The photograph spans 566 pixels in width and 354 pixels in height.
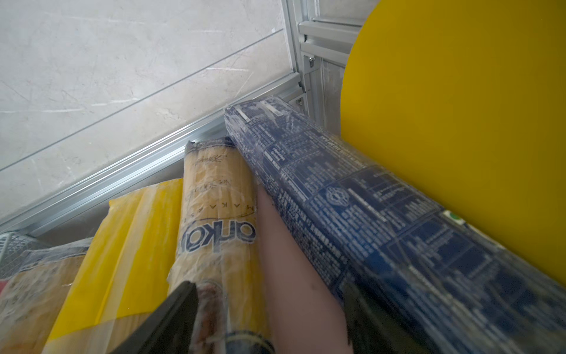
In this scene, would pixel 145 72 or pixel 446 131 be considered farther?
pixel 145 72

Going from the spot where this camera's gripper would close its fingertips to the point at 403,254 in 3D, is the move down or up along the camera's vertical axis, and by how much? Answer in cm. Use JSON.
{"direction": "up", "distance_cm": 2.2}

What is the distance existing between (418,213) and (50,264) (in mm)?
271

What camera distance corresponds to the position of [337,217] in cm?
9.6

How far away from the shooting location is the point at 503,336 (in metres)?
0.06

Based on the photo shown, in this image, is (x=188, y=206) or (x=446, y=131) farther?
(x=188, y=206)

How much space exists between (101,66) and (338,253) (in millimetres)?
295

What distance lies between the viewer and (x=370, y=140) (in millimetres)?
154

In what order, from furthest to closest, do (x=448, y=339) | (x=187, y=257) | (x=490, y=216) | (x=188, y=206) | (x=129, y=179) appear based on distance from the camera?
(x=129, y=179) → (x=188, y=206) → (x=187, y=257) → (x=490, y=216) → (x=448, y=339)

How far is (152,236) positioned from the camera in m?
0.16

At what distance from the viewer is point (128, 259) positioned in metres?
0.15

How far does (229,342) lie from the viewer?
0.304 ft

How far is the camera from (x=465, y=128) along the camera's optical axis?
87 millimetres

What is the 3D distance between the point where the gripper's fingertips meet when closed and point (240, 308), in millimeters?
22

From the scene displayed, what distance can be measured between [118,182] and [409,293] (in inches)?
13.12

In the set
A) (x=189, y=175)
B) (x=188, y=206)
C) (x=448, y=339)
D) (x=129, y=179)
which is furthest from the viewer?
(x=129, y=179)

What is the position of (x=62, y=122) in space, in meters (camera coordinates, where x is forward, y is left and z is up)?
(0.232, 0.245, 0.060)

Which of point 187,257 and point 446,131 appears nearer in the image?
point 446,131

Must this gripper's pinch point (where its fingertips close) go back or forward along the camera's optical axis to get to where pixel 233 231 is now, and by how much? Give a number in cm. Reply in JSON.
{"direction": "forward", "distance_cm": 4.2}

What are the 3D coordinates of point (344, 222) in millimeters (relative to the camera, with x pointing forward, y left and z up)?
(94, -35, -20)

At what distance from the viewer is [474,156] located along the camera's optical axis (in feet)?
0.29

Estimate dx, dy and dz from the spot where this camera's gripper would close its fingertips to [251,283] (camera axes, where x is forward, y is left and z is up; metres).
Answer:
(0.021, 0.010, -0.007)

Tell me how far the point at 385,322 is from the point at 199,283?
0.09 metres

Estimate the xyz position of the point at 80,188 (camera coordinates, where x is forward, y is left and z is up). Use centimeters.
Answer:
(26.9, 25.9, -1.5)

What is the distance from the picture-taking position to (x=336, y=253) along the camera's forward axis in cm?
9.3

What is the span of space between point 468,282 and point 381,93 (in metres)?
0.10
